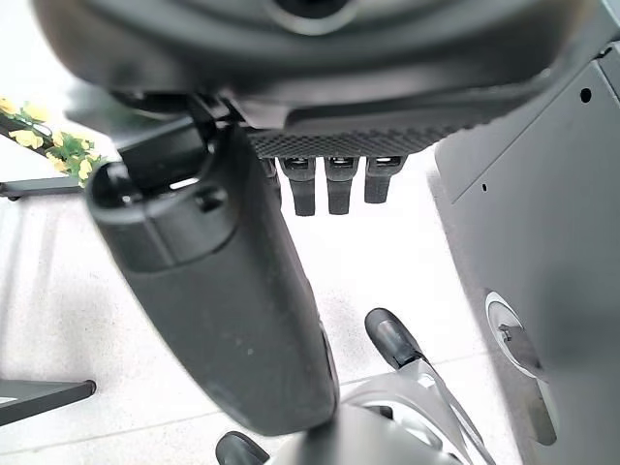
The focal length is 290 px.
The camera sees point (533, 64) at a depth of 1.9 inches.
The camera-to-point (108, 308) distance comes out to 25.2 inches.
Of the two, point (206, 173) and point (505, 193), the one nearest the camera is point (206, 173).
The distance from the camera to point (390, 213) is 24.0 inches.
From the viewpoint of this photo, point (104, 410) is 23.5 inches away.
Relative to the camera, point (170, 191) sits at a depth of 2.4 inches.
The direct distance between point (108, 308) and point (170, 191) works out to 28.9 inches.
